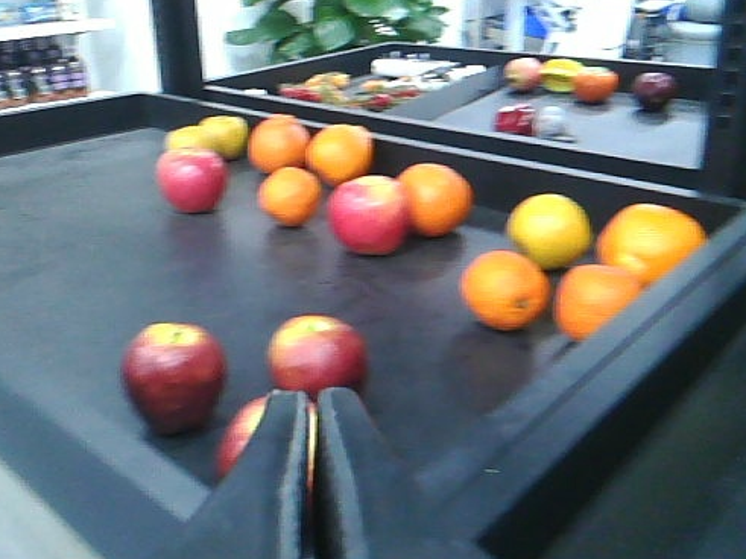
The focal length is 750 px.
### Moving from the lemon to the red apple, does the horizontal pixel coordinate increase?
no

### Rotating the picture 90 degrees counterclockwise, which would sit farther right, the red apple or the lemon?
the red apple

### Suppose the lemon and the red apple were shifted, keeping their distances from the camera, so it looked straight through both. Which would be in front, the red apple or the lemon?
the red apple

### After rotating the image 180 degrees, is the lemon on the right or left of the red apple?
left

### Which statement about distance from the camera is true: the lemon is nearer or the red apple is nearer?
the red apple is nearer

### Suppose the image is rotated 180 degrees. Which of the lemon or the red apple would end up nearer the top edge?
the red apple

